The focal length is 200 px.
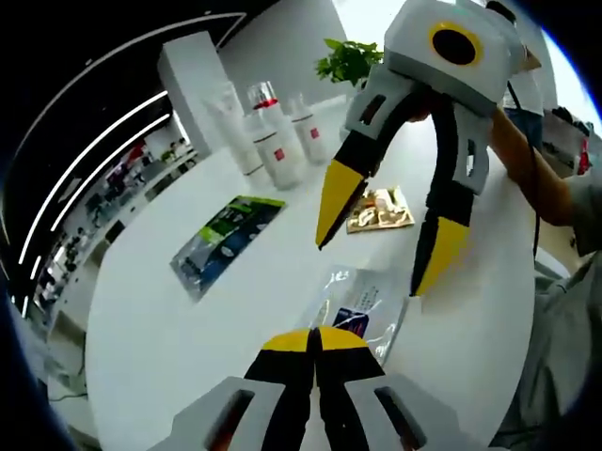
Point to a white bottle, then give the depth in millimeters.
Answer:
(306, 127), 271 millimeters

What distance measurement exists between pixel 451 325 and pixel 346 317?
0.07 metres

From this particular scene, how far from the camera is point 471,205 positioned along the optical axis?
0.08m

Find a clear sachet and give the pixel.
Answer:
[365,303]

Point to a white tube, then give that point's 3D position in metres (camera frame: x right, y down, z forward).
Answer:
(235, 132), at (-0.109, -0.153, 0.246)

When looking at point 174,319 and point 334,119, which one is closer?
point 174,319

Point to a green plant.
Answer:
(348,61)

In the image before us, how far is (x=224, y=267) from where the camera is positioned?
0.20 metres

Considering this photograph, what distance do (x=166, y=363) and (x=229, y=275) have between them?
11.8 cm

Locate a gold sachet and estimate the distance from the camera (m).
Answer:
(379,209), 0.188 m

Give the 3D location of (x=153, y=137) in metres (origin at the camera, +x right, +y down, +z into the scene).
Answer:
(-4.089, -2.615, 3.499)

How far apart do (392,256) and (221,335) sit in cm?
15.2

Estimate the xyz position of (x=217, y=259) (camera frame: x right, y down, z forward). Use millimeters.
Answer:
(-106, 25, 209)

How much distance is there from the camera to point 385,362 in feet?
0.31

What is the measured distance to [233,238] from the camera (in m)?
0.23

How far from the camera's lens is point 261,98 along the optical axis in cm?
27.2

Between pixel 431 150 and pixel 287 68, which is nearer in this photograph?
pixel 431 150

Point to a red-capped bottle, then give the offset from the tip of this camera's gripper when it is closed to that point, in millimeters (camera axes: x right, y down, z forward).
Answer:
(273,136), offset (-46, -182, 110)

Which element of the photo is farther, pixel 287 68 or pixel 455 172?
pixel 287 68

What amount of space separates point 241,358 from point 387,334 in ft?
0.34

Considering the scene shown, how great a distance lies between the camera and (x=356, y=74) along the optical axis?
643 millimetres

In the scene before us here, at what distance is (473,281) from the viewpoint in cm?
10.5

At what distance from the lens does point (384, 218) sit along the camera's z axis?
176 millimetres
